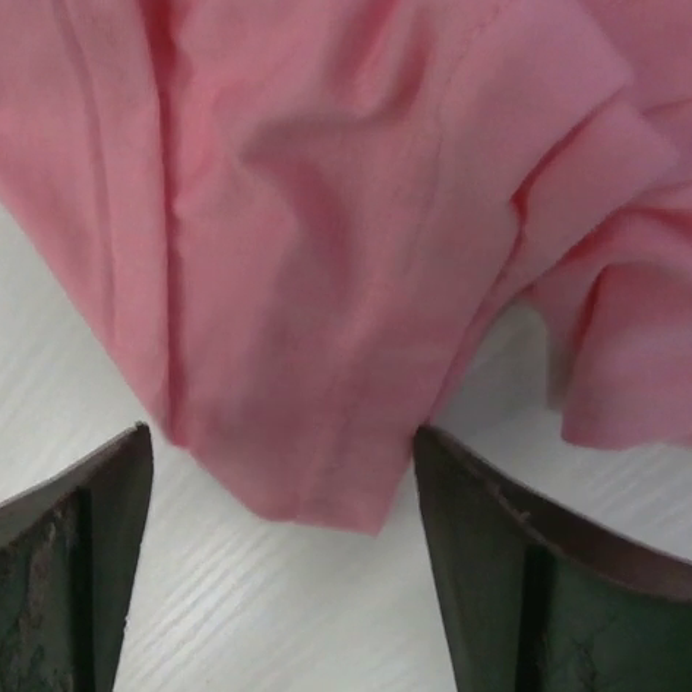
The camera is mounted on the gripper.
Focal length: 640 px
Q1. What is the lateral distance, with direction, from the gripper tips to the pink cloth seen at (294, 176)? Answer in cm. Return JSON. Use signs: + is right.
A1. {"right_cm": 0.3}

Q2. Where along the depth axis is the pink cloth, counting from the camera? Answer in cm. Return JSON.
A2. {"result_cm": 12.2}

